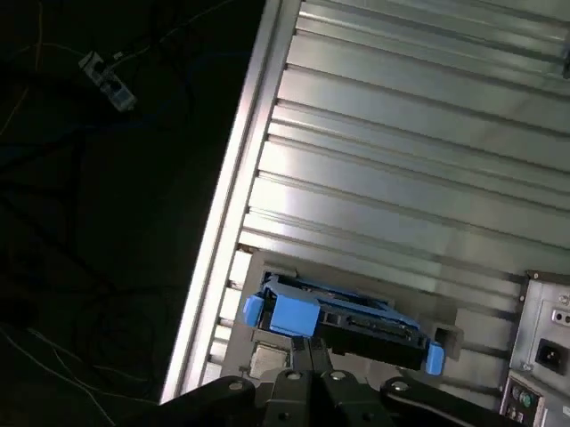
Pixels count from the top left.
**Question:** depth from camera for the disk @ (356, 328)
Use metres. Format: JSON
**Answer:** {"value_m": 0.211}

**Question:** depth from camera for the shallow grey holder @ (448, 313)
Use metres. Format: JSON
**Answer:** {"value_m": 0.360}

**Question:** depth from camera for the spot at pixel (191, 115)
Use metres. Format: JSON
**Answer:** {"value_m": 1.219}

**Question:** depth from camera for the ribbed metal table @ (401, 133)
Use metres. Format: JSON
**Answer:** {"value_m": 0.374}

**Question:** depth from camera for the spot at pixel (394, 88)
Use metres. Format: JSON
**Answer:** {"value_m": 0.375}

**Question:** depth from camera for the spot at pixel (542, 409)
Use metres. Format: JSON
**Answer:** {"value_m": 0.300}

